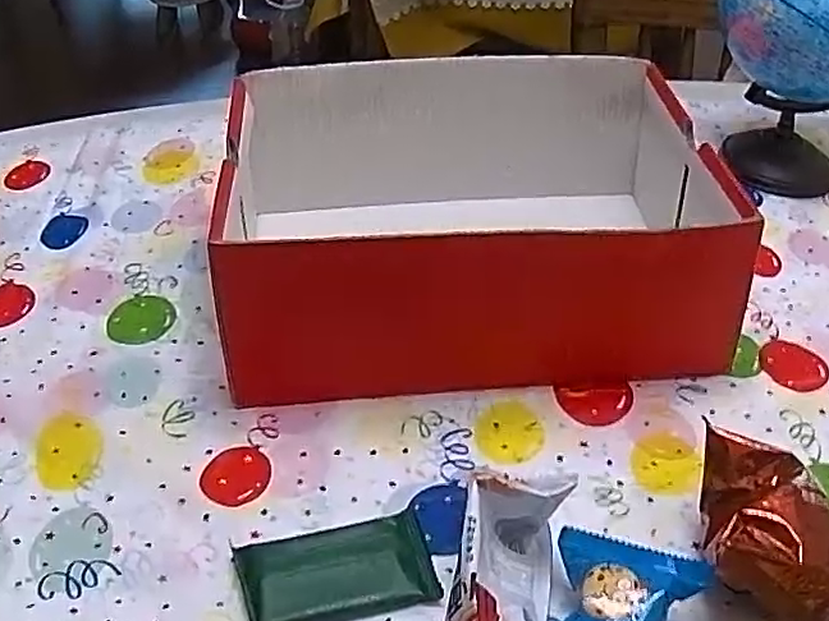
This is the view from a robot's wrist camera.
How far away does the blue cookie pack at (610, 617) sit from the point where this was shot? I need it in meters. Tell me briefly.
Depth: 0.373 m.
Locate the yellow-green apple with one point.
The camera can't see the yellow-green apple from here.
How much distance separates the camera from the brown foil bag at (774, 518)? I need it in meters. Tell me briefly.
Approximately 0.393 m.
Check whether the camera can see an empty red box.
Yes.
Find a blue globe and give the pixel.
(805, 8)
